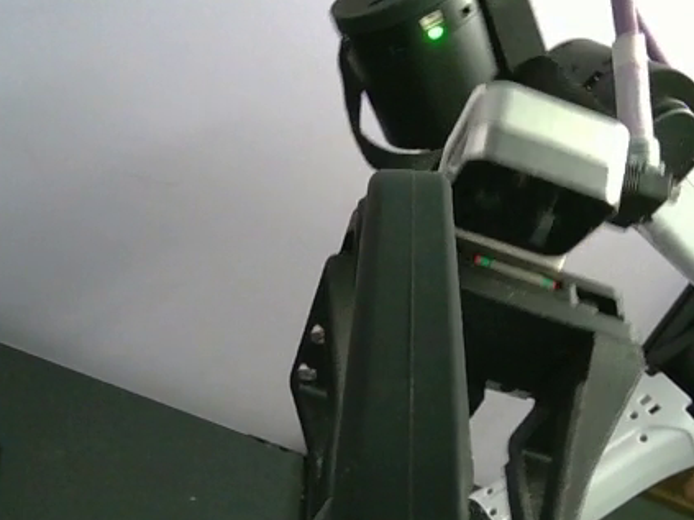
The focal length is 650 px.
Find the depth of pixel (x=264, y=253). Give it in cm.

67.9 cm

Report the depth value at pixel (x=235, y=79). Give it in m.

0.618 m

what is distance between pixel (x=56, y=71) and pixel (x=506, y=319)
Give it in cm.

54.5 cm

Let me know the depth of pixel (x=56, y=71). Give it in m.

0.610 m

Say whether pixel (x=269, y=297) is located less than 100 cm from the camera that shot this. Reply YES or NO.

YES

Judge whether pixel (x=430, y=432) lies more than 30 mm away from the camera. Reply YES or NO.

YES

